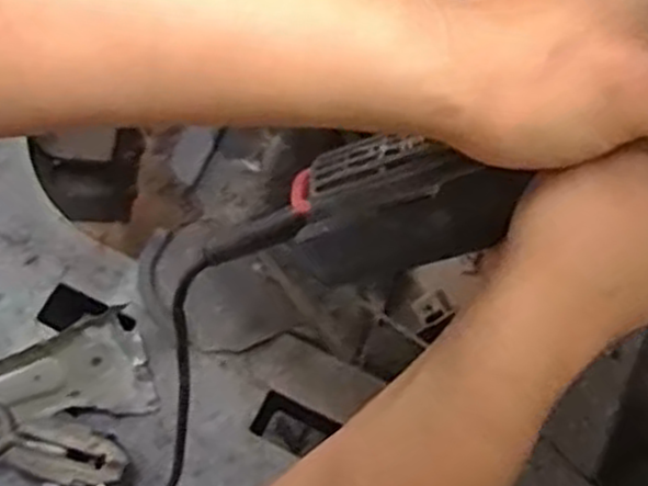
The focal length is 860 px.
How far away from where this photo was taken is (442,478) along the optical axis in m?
0.304

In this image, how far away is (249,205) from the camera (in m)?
1.039

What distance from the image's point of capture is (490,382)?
11.69 inches

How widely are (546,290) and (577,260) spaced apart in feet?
0.047

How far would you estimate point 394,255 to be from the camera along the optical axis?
13.86 inches

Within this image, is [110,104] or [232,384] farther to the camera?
[232,384]

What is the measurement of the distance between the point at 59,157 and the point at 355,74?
3.355 feet

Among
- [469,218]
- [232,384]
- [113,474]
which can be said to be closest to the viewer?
[469,218]

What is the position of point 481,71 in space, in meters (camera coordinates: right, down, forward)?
(0.051, -0.055, 0.276)

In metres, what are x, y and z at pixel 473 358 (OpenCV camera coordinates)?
(0.052, 0.040, 0.301)

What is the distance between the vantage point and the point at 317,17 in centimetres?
26.1

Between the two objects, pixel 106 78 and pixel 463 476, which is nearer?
pixel 106 78

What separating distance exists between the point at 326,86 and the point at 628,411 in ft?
4.790

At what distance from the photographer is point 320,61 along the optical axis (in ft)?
0.880

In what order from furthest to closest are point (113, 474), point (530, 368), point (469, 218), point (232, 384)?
point (232, 384) → point (113, 474) → point (469, 218) → point (530, 368)

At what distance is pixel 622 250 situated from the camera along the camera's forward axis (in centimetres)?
28.1

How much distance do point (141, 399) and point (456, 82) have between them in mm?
791

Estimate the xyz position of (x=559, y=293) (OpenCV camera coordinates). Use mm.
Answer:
(79, 17, 289)

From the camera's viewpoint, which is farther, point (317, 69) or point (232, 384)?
point (232, 384)

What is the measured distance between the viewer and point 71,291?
1042 mm

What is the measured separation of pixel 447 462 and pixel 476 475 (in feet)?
0.035

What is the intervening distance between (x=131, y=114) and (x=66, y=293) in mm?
814

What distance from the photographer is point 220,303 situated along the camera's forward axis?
1.009 metres
